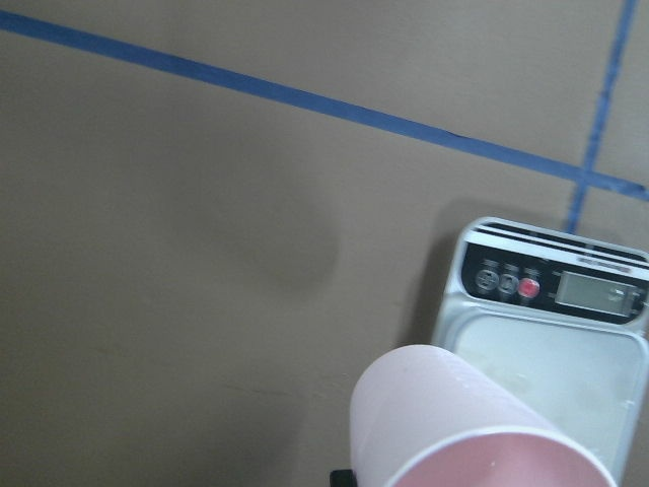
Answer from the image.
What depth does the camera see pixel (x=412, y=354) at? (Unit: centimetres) Roughly 19.7 centimetres.
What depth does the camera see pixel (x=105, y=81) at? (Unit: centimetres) Roughly 26.3 centimetres.
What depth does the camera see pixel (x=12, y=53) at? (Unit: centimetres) Roughly 25.3 centimetres.
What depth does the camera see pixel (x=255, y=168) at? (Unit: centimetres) Roughly 28.3 centimetres.
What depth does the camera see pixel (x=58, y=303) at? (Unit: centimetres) Roughly 27.1 centimetres.
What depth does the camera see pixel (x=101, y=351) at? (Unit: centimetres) Roughly 27.9 centimetres.
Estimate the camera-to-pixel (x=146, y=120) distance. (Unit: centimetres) Roughly 26.9 centimetres.
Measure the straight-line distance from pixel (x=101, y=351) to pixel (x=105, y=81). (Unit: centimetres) Roughly 15.5 centimetres.
